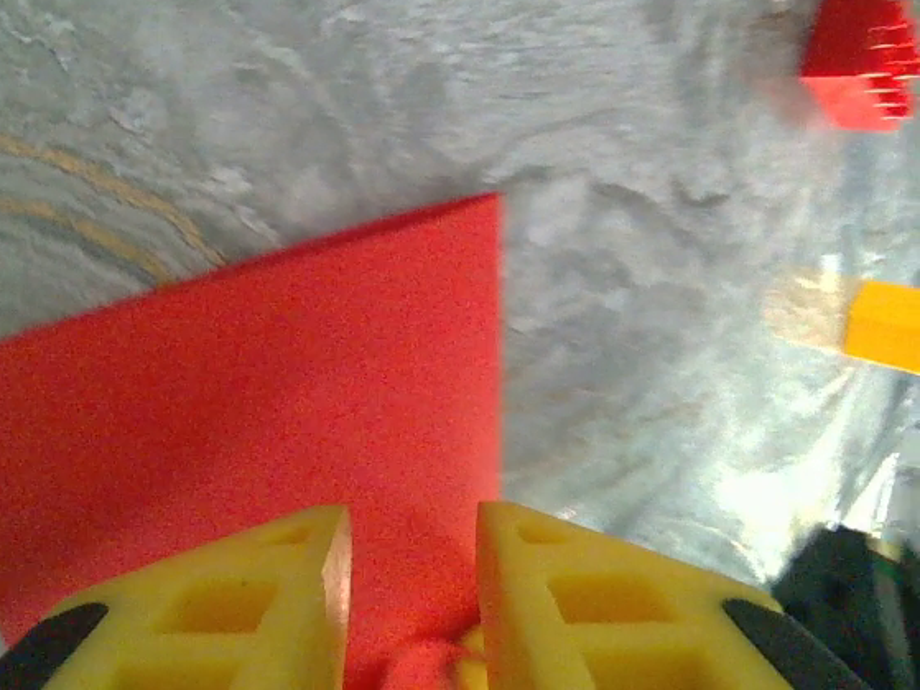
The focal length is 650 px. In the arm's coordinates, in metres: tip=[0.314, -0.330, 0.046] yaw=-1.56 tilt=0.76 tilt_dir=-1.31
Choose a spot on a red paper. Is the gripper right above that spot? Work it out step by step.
Red paper: pixel (94, 443)
Going straight down, the gripper lands at: (299, 462)
Gap right in the picture ≈ -0.032 m
Gap up in the picture ≈ 0.015 m
Picture right, in the arm's axes = (cos(yaw), sin(yaw)) = (cos(-1.56), sin(-1.56)) = (0.011, -1.000)
Picture up, in the arm's axes = (-sin(yaw), cos(yaw)) = (1.000, 0.011)
Move = gap right × picture right + gap up × picture up = -0.032 × (0.011, -1.000) + 0.015 × (1.000, 0.011) = (0.015, 0.032) m
Goal = tip + move = (0.314, -0.330) + (0.015, 0.032) = (0.329, -0.298) m
Distance to move = √(0.015² + 0.032²) = 0.035 m
Lined up (within 0.02 m)? 0.035 ≥ 0.02, so no
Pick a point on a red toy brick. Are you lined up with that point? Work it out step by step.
Red toy brick: pixel (863, 56)
Going straight down, the gripper lands at: (299, 462)
Gap right in the picture ≈ 0.212 m
Gap up in the picture ≈ 0.076 m
Picture right, in the arm's axes = (cos(yaw), sin(yaw)) = (cos(-1.56), sin(-1.56)) = (0.011, -1.000)
Picture up, in the arm's axes = (-sin(yaw), cos(yaw)) = (1.000, 0.011)
Move = gap right × picture right + gap up × picture up = 0.212 × (0.011, -1.000) + 0.076 × (1.000, 0.011) = (0.078, -0.211) m
Goal = tip + move = (0.314, -0.330) + (0.078, -0.211) = (0.392, -0.541) m
Distance to move = √(0.078² + (-0.211)²) = 0.225 m
Lined up (within 0.02 m)? 0.225 ≥ 0.02, so no
